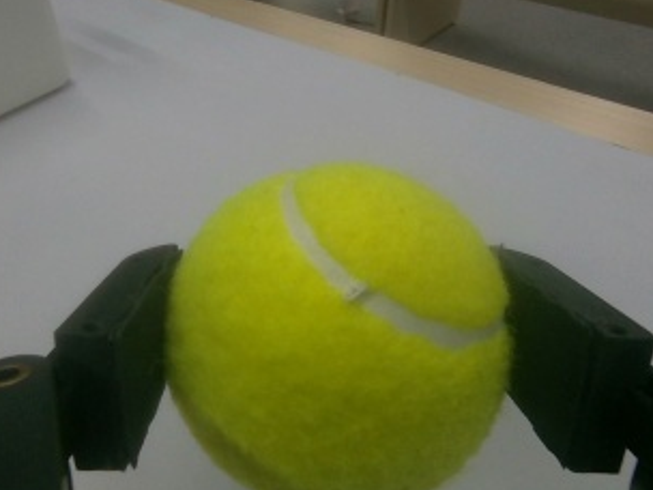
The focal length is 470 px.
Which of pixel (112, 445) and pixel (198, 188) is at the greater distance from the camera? Pixel (198, 188)
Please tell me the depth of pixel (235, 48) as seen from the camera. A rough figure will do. Approximately 0.38 metres
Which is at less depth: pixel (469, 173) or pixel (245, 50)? Pixel (469, 173)
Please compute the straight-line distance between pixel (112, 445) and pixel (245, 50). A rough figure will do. Approximately 0.37 metres
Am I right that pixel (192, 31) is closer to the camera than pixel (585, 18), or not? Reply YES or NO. YES
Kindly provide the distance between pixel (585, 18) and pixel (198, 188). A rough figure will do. Approximately 2.50 metres
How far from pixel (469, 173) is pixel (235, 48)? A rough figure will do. Approximately 0.23 metres
